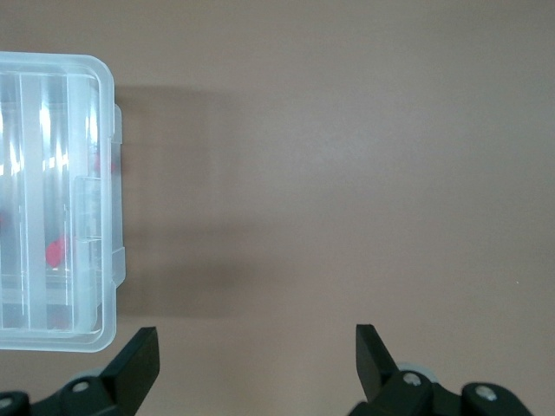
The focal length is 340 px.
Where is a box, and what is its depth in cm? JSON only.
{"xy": [62, 253], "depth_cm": 49.6}
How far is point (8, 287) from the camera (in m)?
0.497
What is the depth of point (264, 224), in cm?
61.3
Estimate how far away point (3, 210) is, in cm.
48.4
